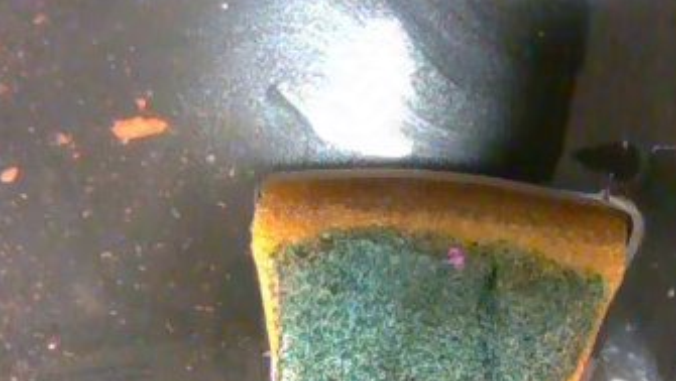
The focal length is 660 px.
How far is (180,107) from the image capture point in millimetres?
113

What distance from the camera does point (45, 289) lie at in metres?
0.127

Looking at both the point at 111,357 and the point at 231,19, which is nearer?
the point at 231,19

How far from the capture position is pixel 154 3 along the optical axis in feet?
0.358

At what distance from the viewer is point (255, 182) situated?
4.48 inches

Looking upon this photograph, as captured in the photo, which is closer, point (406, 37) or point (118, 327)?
point (406, 37)

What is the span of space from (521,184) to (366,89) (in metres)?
0.029

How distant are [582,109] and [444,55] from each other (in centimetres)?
2.3

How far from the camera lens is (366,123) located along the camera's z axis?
0.354ft

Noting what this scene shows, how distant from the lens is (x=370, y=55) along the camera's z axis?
105 mm

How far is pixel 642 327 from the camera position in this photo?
10.8cm

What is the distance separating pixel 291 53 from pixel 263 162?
0.73 inches

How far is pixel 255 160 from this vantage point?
0.113 meters

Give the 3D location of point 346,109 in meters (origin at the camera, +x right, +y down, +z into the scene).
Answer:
(0.002, -0.013, 0.108)

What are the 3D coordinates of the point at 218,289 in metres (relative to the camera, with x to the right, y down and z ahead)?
(-0.021, 0.018, 0.120)

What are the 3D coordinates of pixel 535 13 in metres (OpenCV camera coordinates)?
(0.030, -0.027, 0.098)

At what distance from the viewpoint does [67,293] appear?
0.414ft

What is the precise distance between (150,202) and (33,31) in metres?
0.033

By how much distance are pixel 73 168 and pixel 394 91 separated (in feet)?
0.189
